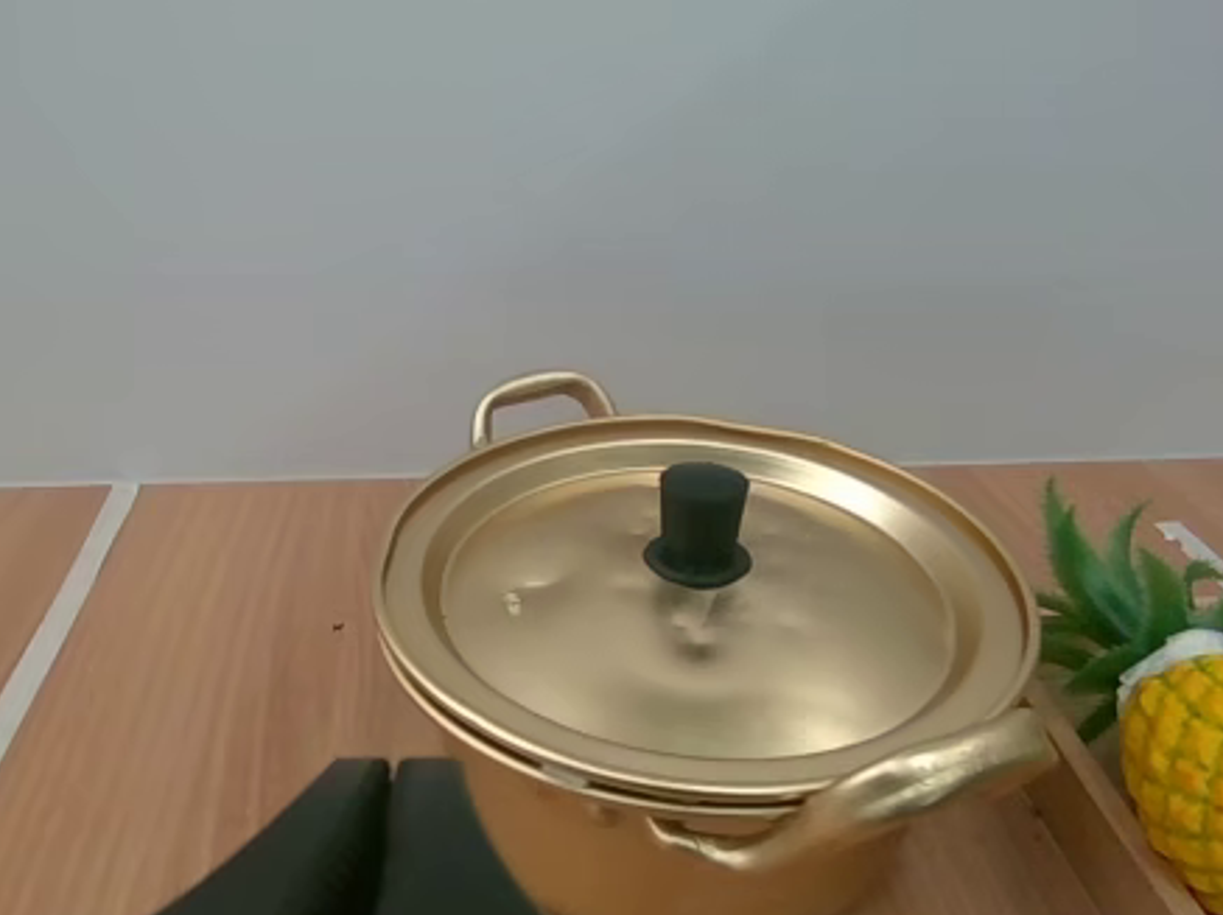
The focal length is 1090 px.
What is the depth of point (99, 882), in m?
0.293
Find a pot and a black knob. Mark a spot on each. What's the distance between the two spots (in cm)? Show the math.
Pot: at (706, 650), depth ~ 25.9 cm
Black knob: at (701, 552), depth ~ 27.7 cm
Offset across the image ~ 2.3 cm
Depth offset = 27.7 - 25.9 = 1.8 cm
Distance = sqrt(offset across the image**2 + depth offset**2) = sqrt(2.3**2 + 1.8**2) = 2.9 cm
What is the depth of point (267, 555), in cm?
44.0
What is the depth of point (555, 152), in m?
0.427
